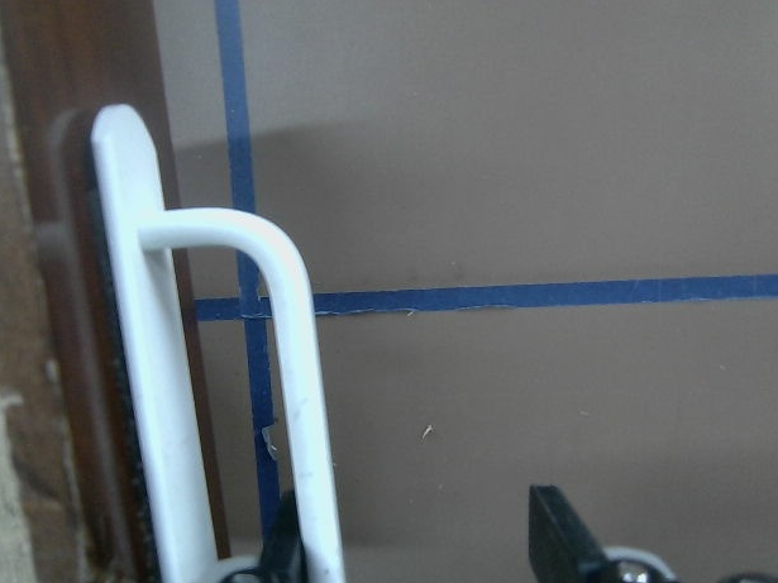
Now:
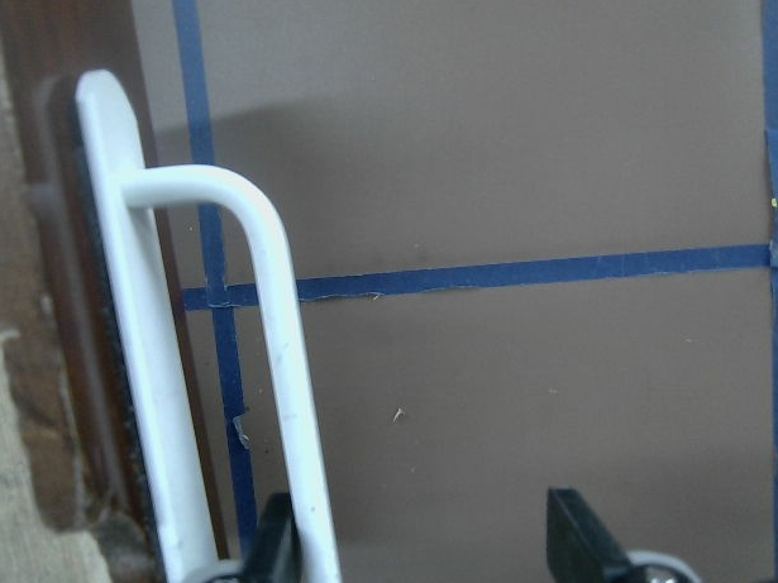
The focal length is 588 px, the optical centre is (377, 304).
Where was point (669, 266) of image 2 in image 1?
[707, 292]
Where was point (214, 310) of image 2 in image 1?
[246, 320]
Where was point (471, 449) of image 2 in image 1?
[499, 468]
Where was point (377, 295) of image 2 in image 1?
[411, 311]
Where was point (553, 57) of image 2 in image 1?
[598, 79]
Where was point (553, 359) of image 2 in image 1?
[586, 381]
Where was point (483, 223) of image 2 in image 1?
[521, 243]
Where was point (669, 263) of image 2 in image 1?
[707, 290]
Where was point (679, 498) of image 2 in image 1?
[707, 524]
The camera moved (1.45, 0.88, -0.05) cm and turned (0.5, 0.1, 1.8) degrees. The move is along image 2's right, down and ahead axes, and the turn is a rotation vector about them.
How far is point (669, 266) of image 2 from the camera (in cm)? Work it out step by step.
In image 1: (707, 292)
Lens distortion: small
Corrected for the turn = (707, 292) rotated by (-0.5, -0.1, -1.8) degrees = (705, 287)
Disparity in x = 705 - 669 = 36 px
Pixels from centre = 705 - 377 = 328 px
Depth = (focal length * move right - pixels from centre * move ahead) / disparity = (588 * 1.45 - 328 * (-0.05)) / 36 = (852.6 - (-16.4)) / 36 = 869 / 36 = 24.1 cm
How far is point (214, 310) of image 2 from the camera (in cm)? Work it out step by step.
In image 1: (246, 320)
Lens distortion: small
Corrected for the turn = (246, 320) rotated by (-0.5, -0.1, -1.8) degrees = (246, 329)
Disparity in x = 246 - 214 = 32 px
Pixels from centre = 246 - 377 = -131 px
Depth = (focal length * move right - pixels from centre * move ahead) / disparity = (588 * 1.45 - (-131) * (-0.05)) / 32 = (852.6 - 6.55) / 32 = 846.05 / 32 = 26.4 cm
